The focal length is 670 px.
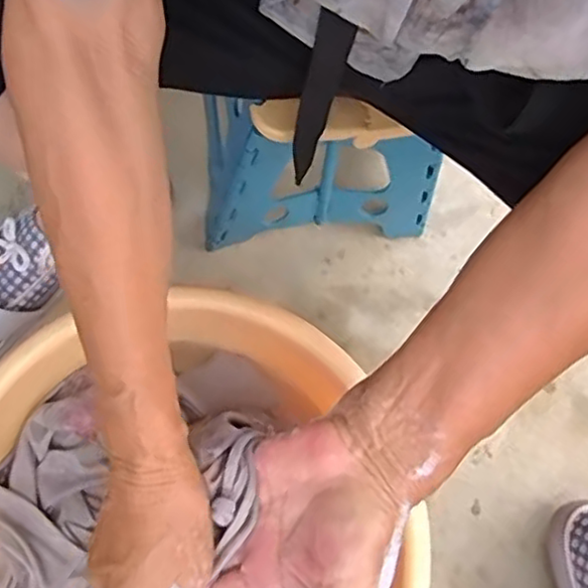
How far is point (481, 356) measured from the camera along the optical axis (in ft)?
1.14

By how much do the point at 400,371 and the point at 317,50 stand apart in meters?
0.19

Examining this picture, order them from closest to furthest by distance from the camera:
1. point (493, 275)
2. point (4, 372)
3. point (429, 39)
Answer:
point (429, 39)
point (493, 275)
point (4, 372)

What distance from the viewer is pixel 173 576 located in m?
0.36

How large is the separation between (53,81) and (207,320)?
32.1 cm

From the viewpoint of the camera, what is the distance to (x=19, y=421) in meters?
0.56

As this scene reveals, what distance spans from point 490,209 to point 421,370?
1.448 feet

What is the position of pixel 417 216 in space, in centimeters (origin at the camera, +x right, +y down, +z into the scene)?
(12.4, -8.2, 70.1)

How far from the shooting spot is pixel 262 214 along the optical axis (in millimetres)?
663

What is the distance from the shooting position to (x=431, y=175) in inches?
24.94

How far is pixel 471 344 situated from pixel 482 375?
0.050ft

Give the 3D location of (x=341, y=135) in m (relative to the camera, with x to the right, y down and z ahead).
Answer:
(0.037, -0.129, 0.534)

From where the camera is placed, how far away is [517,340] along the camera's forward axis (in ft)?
1.12

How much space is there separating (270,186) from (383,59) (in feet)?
0.80

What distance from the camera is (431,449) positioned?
35.6cm

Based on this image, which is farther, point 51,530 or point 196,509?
point 51,530

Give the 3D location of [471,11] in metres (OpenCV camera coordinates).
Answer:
(0.070, -0.112, 0.264)

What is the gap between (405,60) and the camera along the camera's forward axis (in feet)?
1.25

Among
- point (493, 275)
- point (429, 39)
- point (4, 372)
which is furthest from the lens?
point (4, 372)

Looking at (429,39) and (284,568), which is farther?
(284,568)

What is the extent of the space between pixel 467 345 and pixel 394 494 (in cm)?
8.4

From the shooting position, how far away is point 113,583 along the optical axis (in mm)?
366
